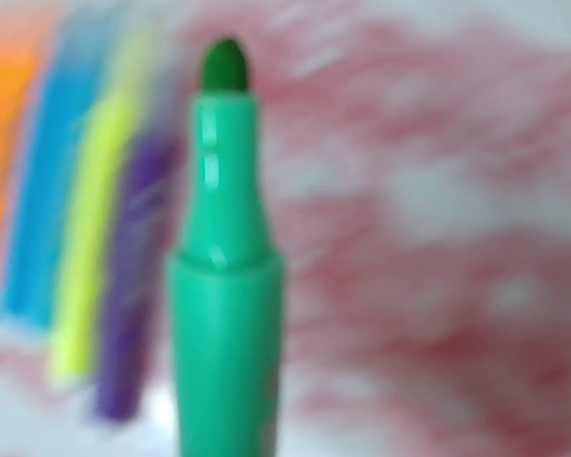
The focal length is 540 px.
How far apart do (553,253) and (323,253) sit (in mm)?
69

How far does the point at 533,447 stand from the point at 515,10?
133 mm

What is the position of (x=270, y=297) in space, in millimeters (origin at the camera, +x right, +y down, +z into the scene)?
(-2, 9, 71)

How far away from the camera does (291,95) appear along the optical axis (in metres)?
0.163

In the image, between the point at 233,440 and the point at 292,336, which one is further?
the point at 292,336

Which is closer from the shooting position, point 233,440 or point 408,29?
point 233,440

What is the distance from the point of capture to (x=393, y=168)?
0.504ft

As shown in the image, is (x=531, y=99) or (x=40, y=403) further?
(x=40, y=403)

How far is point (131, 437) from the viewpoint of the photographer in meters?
0.169

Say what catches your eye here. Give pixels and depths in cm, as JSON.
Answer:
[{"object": "green marker", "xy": [226, 303], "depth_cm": 6.9}]

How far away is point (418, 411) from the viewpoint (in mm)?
147

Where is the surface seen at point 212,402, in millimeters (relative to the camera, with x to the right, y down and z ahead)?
(-10, 24, 72)

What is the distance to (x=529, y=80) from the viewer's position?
0.475 feet

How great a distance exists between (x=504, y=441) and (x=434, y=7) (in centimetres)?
13.3

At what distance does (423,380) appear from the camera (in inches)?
5.79

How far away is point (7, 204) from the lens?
0.174m

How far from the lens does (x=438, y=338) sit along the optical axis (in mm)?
147

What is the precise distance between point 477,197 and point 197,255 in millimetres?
104
